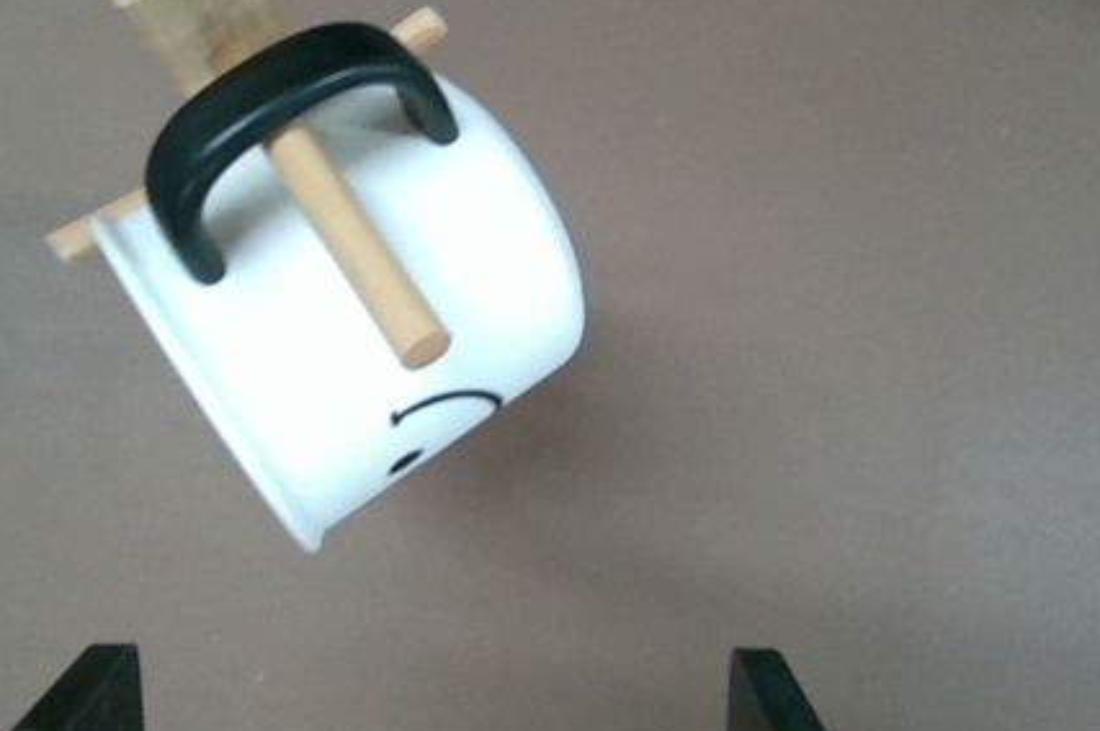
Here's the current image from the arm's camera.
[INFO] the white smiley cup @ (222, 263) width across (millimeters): 87
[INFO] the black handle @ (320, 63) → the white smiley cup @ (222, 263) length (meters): 0.05
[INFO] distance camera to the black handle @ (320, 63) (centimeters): 18
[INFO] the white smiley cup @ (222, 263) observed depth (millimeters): 205
